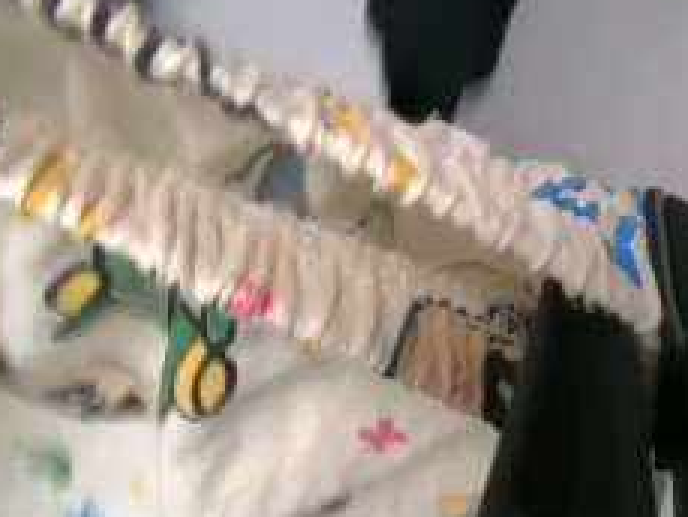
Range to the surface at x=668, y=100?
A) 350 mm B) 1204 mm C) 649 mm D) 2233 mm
B)
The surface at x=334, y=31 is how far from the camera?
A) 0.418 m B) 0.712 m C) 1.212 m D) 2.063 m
C)
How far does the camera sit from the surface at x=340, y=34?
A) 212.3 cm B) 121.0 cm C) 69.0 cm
B)
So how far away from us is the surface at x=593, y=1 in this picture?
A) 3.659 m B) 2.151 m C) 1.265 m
C)
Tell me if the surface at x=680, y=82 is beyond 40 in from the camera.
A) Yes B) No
A)
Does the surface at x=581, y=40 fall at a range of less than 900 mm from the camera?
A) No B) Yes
A)
